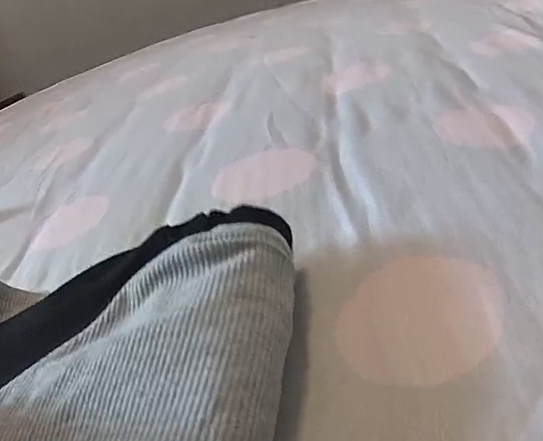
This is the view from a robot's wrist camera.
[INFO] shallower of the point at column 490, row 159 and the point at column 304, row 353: point at column 304, row 353
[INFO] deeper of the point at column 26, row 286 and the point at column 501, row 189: point at column 26, row 286
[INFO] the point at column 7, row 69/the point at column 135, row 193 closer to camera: point at column 135, row 193
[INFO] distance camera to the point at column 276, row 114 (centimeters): 46.9
